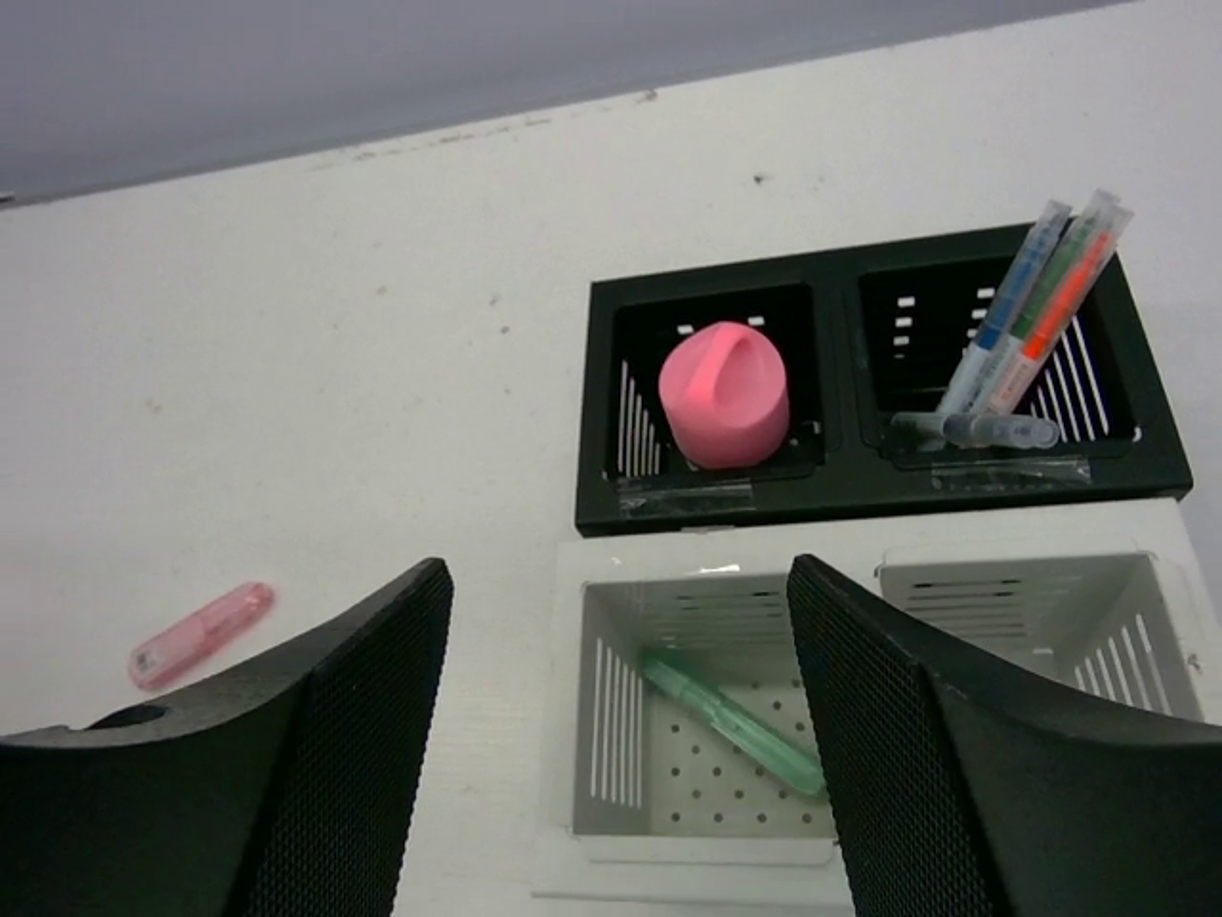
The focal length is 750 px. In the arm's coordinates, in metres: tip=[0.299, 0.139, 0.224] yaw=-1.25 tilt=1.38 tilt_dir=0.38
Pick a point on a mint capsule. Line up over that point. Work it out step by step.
Mint capsule: pixel (730, 719)
Spot straight below the gripper: (741, 721)
Gap right in the picture ≈ -0.005 m
Gap up in the picture ≈ 0.002 m
Picture right, in the arm's axes = (cos(yaw), sin(yaw)) = (cos(-1.25), sin(-1.25)) = (0.315, -0.949)
Picture up, in the arm's axes = (-sin(yaw), cos(yaw)) = (0.949, 0.315)
Move = gap right · picture right + gap up · picture up = -0.005 · (0.315, -0.949) + 0.002 · (0.949, 0.315) = (0.000, 0.005) m
Goal = tip + move = (0.299, 0.139) + (0.000, 0.005) = (0.299, 0.144) m
Distance to move = √(0.000² + 0.005²) = 0.005 m
Lined up before the move (within 0.02 m)? 0.005 < 0.02, so yes
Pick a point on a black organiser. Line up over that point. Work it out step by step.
Black organiser: pixel (839, 287)
Spot straight below the gripper: (741, 721)
Gap right in the picture ≈ 0.058 m
Gap up in the picture ≈ 0.133 m
Picture right, in the arm's axes = (cos(yaw), sin(yaw)) = (cos(-1.25), sin(-1.25)) = (0.315, -0.949)
Picture up, in the arm's axes = (-sin(yaw), cos(yaw)) = (0.949, 0.315)
Move = gap right · picture right + gap up · picture up = 0.058 · (0.315, -0.949) + 0.133 · (0.949, 0.315) = (0.144, -0.013) m
Goal = tip + move = (0.299, 0.139) + (0.144, -0.013) = (0.443, 0.126) m
Distance to move = √(0.144² + (-0.013)²) = 0.145 m
Lined up before the move (within 0.02 m)? 0.145 ≥ 0.02, so no
